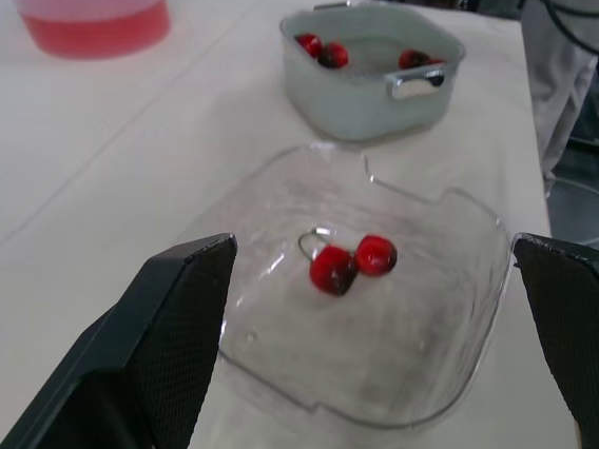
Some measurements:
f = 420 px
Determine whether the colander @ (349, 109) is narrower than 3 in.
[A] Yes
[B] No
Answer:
B
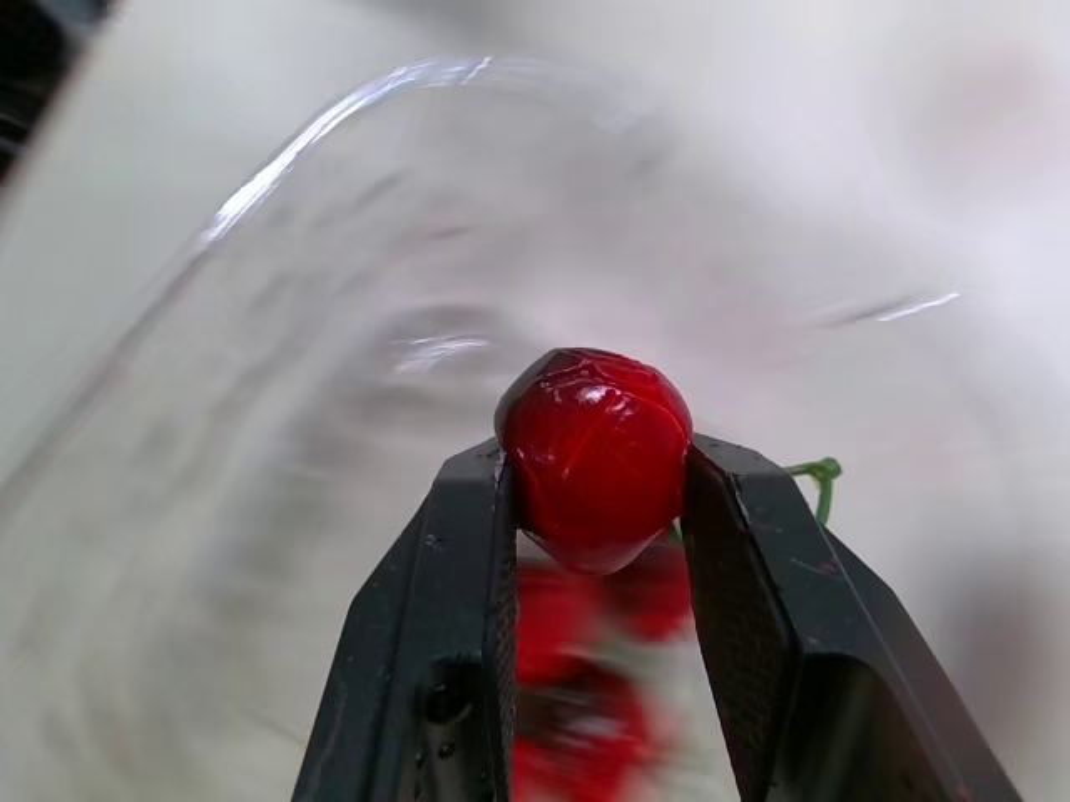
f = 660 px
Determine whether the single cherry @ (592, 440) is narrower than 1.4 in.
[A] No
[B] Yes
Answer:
B
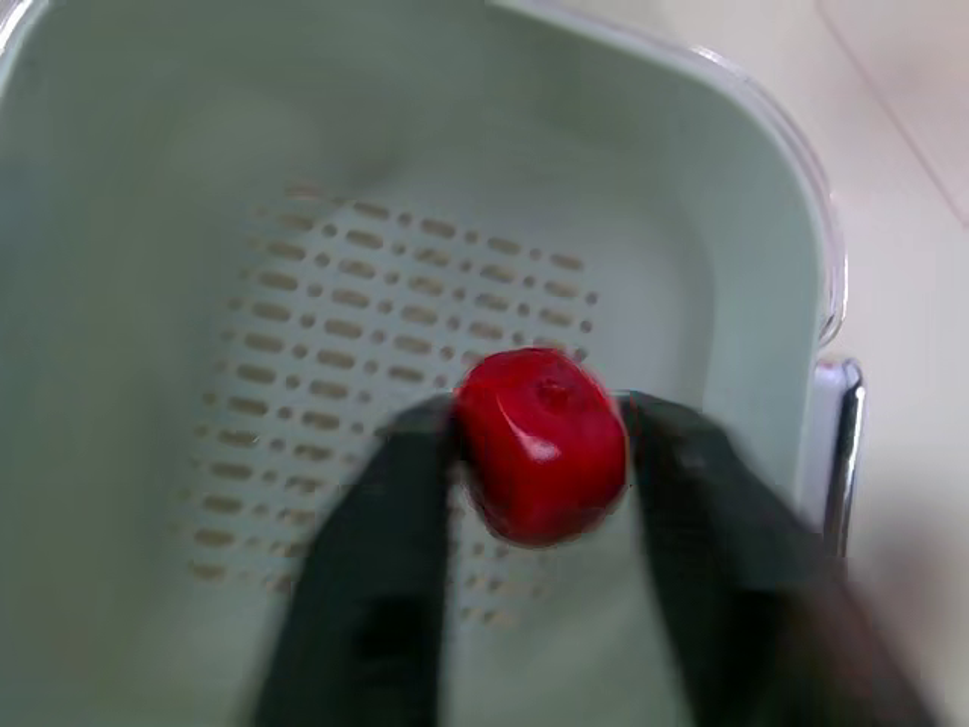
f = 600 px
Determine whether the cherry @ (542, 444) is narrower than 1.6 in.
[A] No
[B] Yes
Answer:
B
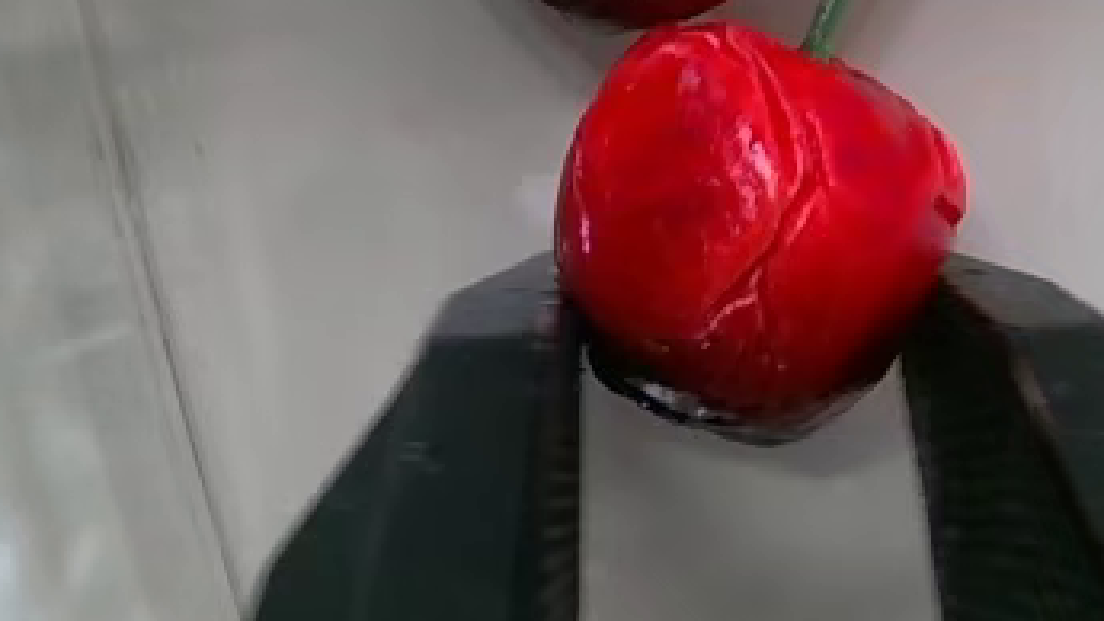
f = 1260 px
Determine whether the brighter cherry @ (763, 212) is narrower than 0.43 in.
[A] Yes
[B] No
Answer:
B
